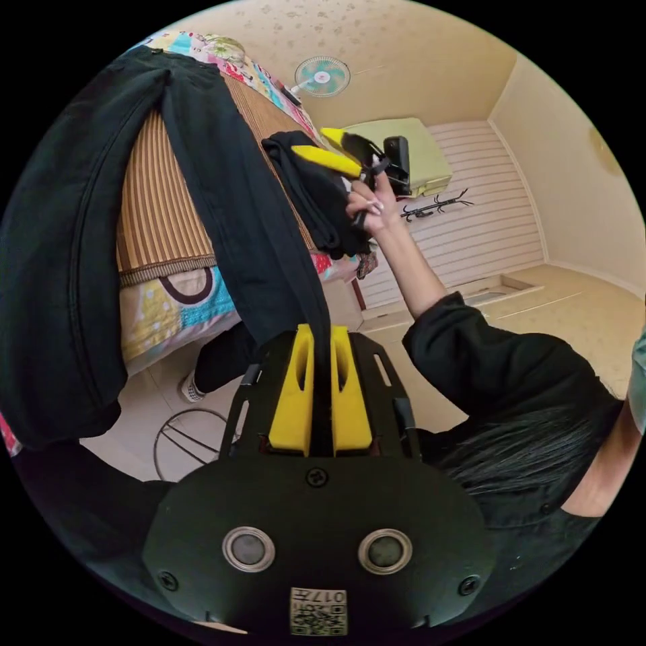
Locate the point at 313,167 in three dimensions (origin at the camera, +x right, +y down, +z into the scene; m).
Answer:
(-0.037, -0.416, 0.380)

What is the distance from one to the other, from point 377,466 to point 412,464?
1.2cm

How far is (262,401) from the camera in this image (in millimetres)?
73

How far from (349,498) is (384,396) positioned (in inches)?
1.76

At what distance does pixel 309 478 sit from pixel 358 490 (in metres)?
0.015

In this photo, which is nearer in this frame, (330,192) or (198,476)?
(198,476)

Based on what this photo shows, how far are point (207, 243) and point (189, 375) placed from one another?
0.733 meters

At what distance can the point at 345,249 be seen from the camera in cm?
54.7

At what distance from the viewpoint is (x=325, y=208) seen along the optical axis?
44.9 cm

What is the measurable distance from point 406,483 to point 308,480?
0.029 m

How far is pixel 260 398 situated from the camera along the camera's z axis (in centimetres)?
7.4

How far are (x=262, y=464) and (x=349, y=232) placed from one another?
55.6 cm

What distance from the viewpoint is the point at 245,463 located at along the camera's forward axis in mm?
48

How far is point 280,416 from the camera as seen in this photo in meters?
0.069

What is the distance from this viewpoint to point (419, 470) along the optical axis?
4.6 cm

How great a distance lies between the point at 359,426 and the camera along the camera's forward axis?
66mm

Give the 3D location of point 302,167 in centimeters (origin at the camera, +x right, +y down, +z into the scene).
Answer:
(-6.4, -41.1, 37.3)

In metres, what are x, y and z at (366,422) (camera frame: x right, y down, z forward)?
(0.015, 0.036, 0.068)

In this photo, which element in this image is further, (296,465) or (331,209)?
(331,209)

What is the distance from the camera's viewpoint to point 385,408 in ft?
0.237
